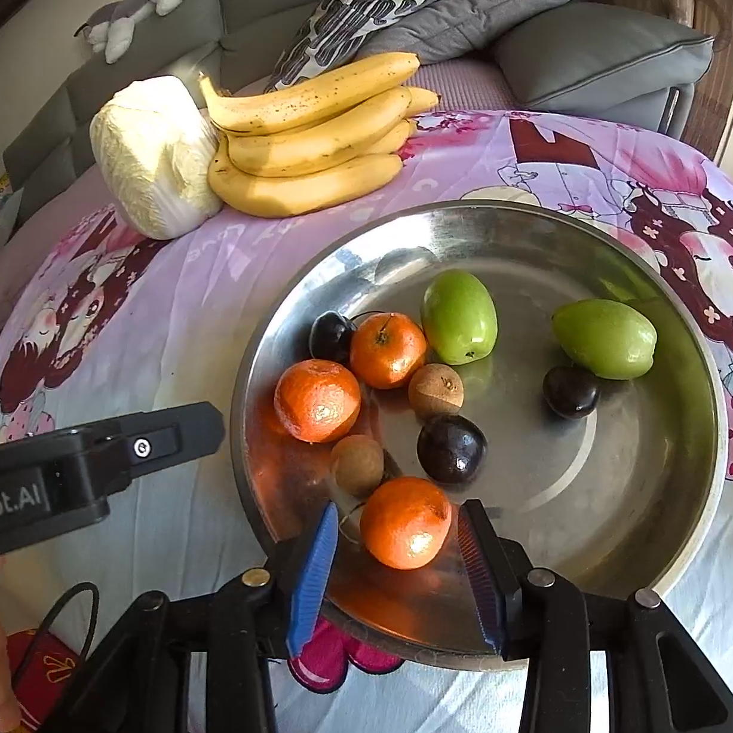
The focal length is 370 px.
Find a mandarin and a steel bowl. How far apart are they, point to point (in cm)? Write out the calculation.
Mandarin: pixel (406, 521), depth ≈ 12.7 cm
Steel bowl: pixel (655, 564), depth ≈ 10.8 cm
Difference in the image plane ≈ 10.0 cm
Depth difference = 12.7 − 10.8 = 1.9 cm
Distance = √(difference in the image plane² + depth difference²) = √(10.0² + 1.9²) = 10.2 cm
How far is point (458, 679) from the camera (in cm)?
12.0
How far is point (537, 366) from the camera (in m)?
0.175
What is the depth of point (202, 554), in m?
0.160
